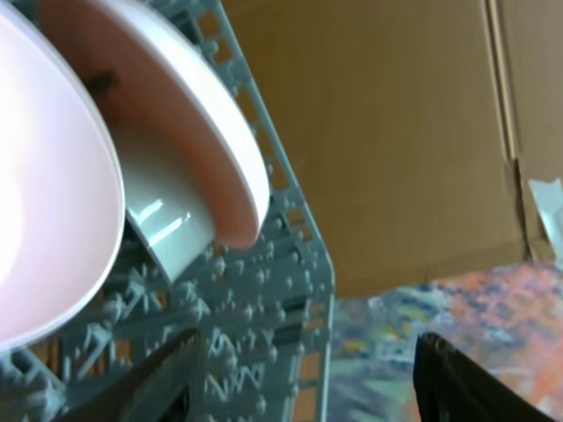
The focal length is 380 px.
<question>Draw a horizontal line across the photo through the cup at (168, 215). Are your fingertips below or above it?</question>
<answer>In the photo, the fingertips are below the cup at (168, 215).</answer>
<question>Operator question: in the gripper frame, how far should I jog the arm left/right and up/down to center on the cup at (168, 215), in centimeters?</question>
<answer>Go 8.4 centimeters left and 2.8 centimeters down.</answer>
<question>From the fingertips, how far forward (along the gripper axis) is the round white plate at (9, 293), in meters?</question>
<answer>Close to 0.035 meters.</answer>
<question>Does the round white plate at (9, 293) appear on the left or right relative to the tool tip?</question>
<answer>Should be left.</answer>
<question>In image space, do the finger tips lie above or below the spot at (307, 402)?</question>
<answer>The finger tips appear above the spot at (307, 402) in the picture.</answer>
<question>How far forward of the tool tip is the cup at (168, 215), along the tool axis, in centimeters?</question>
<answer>The cup at (168, 215): 13.0 centimeters.</answer>
